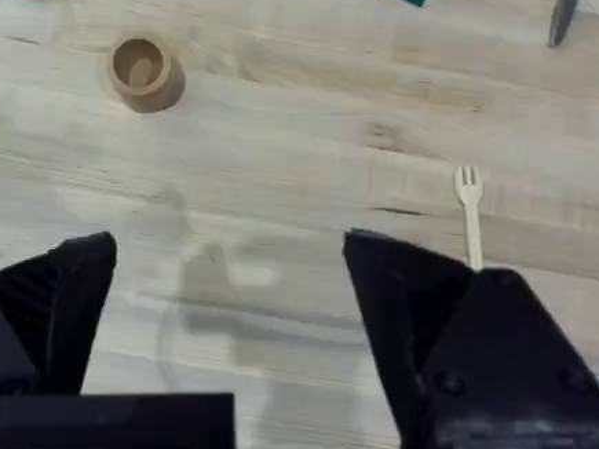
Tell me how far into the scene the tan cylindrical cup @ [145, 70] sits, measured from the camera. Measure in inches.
18.4
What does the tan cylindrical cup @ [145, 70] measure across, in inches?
2.2
